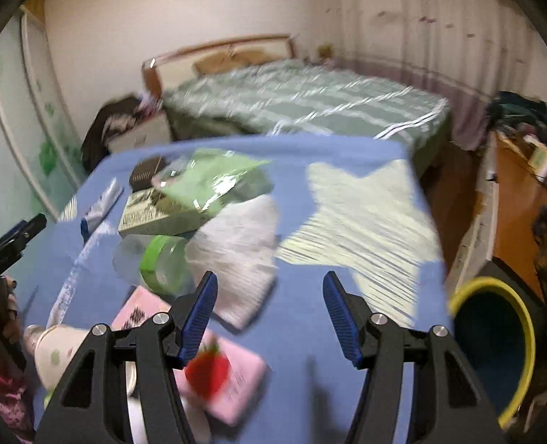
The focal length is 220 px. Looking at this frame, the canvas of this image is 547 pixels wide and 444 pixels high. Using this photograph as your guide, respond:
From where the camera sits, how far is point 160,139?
1698mm

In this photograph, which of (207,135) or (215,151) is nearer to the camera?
(215,151)

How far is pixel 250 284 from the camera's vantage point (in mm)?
168

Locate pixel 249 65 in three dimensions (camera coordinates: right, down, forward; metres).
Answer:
(-0.243, -1.634, 1.865)

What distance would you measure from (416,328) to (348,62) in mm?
3317

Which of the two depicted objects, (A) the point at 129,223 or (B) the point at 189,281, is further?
(A) the point at 129,223

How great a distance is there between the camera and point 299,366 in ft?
0.46

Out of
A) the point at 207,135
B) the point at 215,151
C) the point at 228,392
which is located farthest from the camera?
the point at 207,135

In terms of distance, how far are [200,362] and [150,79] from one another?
2348 mm

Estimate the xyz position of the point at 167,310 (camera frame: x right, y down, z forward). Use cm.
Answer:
(-7.8, 6.6, 14.0)

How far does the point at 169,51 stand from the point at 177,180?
7.575 feet

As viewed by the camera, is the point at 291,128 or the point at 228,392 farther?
the point at 291,128

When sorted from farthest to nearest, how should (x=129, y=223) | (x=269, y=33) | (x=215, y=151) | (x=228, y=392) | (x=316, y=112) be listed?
(x=269, y=33)
(x=316, y=112)
(x=215, y=151)
(x=129, y=223)
(x=228, y=392)

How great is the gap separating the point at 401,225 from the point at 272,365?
193 millimetres

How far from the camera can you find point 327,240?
0.710 ft

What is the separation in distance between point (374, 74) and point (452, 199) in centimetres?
197.1

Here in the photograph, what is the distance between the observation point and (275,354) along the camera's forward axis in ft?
0.48

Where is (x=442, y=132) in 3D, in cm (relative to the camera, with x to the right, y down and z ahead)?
(122.8, -64.7, 114.2)

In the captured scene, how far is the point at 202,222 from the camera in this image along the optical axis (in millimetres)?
239

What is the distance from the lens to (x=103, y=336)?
54 mm

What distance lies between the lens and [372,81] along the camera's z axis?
1.48 metres

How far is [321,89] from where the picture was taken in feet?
4.19

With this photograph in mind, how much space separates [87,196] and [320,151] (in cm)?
45.6
